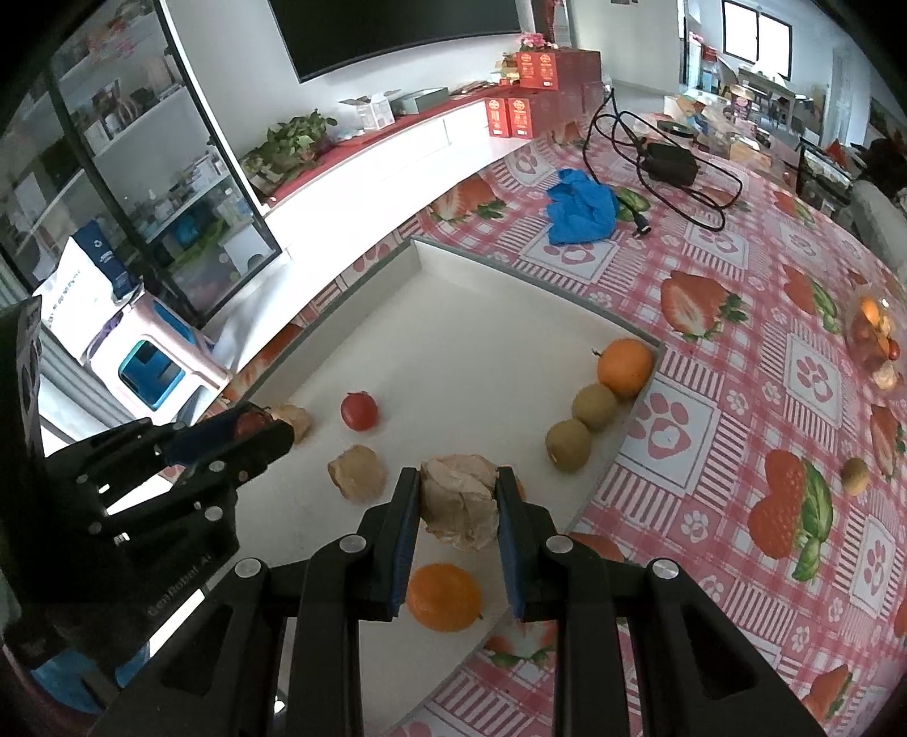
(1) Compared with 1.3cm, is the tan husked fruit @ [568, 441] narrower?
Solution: no
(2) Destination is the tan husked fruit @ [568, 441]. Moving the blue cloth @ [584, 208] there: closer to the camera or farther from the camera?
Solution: closer
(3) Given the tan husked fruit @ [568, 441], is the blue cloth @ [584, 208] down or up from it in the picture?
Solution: up
